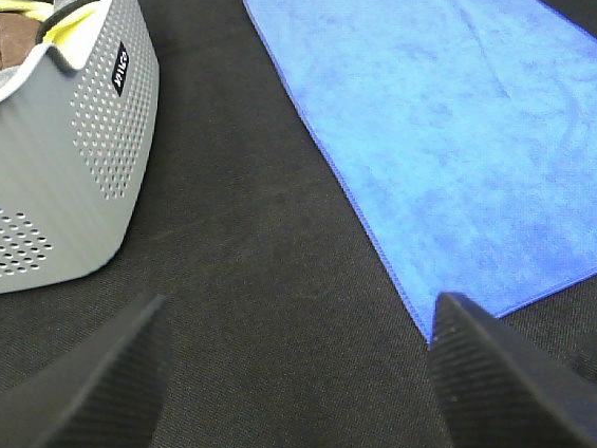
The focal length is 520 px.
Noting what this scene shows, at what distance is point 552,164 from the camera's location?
0.471 m

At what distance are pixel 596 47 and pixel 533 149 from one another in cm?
18.2

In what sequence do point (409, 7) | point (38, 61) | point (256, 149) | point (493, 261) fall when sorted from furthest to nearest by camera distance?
point (409, 7) > point (256, 149) > point (493, 261) > point (38, 61)

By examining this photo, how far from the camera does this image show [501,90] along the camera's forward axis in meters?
0.540

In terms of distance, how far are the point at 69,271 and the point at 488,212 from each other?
35.5 centimetres

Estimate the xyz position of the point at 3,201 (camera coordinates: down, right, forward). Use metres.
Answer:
(-0.016, -0.202, 0.361)

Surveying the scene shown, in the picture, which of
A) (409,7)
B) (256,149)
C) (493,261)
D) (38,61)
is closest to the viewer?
(38,61)

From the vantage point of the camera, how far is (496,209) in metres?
0.447

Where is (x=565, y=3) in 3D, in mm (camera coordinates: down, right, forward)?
(-267, 323, 622)

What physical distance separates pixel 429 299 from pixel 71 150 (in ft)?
0.946

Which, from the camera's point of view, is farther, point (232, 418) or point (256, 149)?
point (256, 149)

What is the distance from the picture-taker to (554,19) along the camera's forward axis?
604 mm

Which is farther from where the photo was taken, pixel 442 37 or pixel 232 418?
pixel 442 37

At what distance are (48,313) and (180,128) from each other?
0.232 meters

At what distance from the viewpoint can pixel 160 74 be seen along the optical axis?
631 millimetres

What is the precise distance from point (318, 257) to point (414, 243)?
8.1 cm

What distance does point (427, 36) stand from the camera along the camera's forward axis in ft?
2.017

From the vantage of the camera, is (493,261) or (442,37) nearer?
(493,261)

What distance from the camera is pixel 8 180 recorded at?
0.350m

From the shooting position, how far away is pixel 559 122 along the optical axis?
1.646ft

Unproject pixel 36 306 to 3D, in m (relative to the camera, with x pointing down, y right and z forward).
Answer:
(0.069, -0.219, 0.444)

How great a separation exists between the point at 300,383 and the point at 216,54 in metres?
0.435

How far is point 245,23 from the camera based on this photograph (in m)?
0.681
